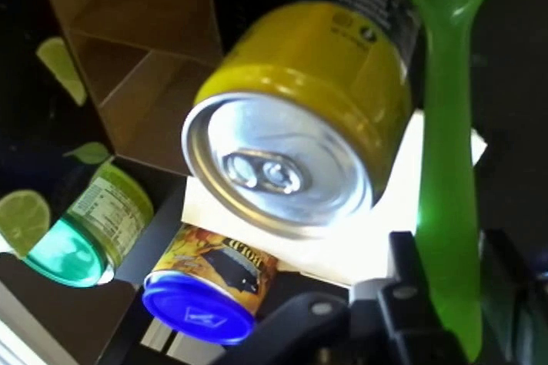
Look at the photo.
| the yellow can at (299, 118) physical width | 5.2 cm. |
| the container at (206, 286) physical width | 7.6 cm. |
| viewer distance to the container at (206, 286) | 38.6 cm. |
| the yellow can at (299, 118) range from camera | 13.5 cm. |
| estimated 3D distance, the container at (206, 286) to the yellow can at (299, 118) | 27.6 cm. |
